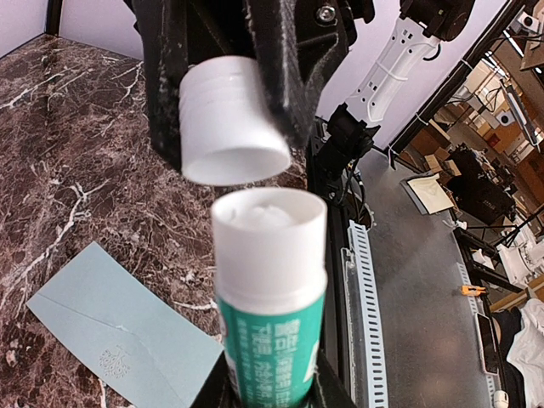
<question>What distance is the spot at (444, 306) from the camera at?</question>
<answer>19.6 inches</answer>
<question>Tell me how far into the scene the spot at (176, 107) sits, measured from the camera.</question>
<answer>2.5 inches</answer>
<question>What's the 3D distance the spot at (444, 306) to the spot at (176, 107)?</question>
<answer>24.7 inches</answer>
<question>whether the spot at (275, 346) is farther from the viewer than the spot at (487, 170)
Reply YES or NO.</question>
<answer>NO</answer>
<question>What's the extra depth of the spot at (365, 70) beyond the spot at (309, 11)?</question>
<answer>21.7 inches</answer>
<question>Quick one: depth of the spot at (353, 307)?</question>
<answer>15.7 inches</answer>
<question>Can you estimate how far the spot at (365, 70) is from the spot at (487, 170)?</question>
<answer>128.0 inches</answer>
